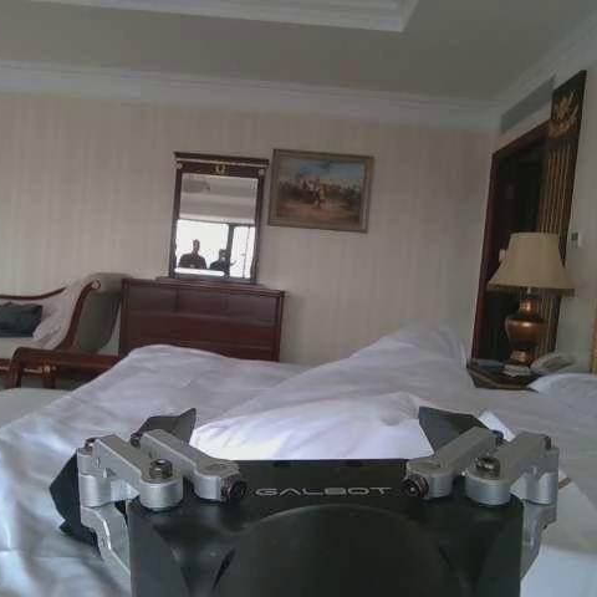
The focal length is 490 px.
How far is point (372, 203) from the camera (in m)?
3.93
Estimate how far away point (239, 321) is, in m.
3.49
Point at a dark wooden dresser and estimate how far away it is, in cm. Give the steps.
Pixel: (231, 320)
Edges: (121, 316), (282, 321)
Size in pixels = sqrt((282 - 121)^2 + (321 - 316)^2) = 161 px
Actual size ≈ 114.4 cm
Depth = focal length * actual size / size in pixels = 490 * 114.4 / 161 = 348.2 cm
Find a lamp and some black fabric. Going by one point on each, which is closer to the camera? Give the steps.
Lamp: at (532, 266), depth ≈ 255.3 cm
Black fabric: at (10, 320), depth ≈ 339.8 cm
Depths: 255.3 < 339.8
Closer to the camera: lamp
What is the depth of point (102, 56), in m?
3.60
